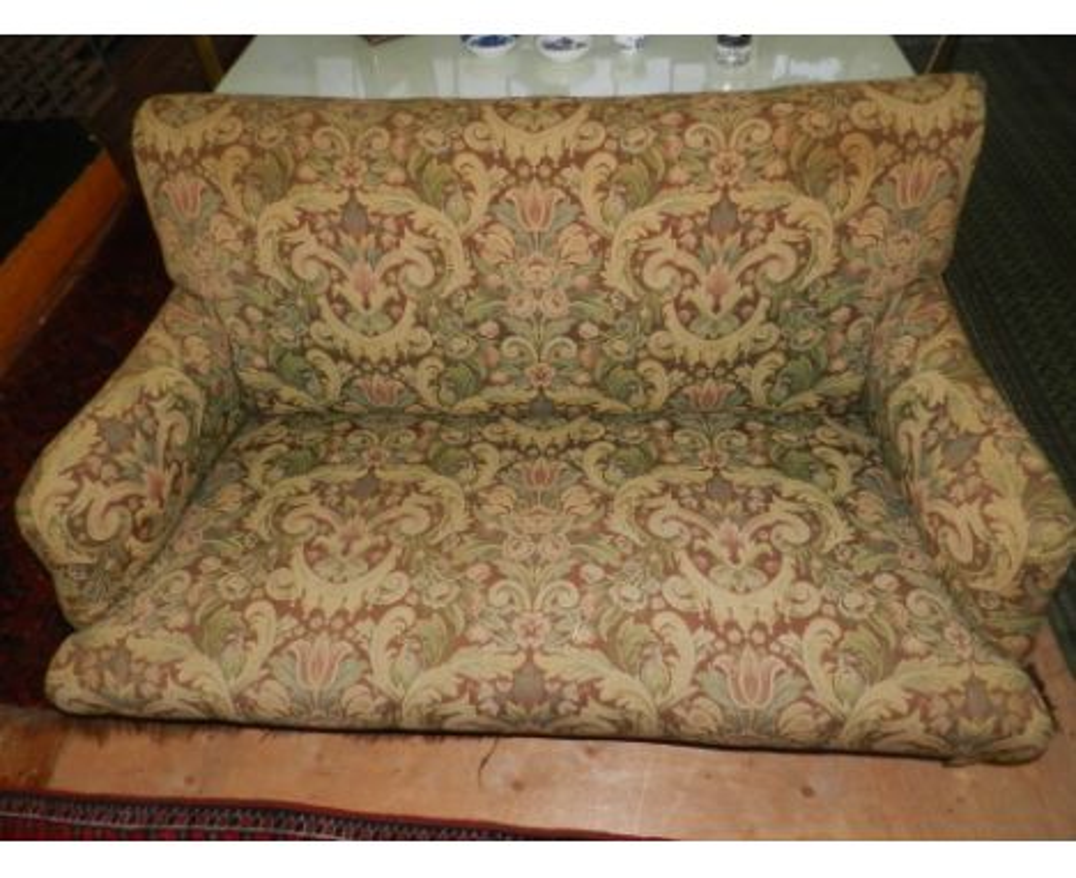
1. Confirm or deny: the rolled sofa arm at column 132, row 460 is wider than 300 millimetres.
no
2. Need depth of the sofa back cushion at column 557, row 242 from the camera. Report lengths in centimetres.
160.6 centimetres
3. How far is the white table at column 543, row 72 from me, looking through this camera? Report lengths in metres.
2.199 metres
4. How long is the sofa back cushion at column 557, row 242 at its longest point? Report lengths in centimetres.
115.4 centimetres
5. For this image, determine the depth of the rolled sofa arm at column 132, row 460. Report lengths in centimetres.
154.1 centimetres
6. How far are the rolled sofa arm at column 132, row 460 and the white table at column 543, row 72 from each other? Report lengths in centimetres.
116.7 centimetres
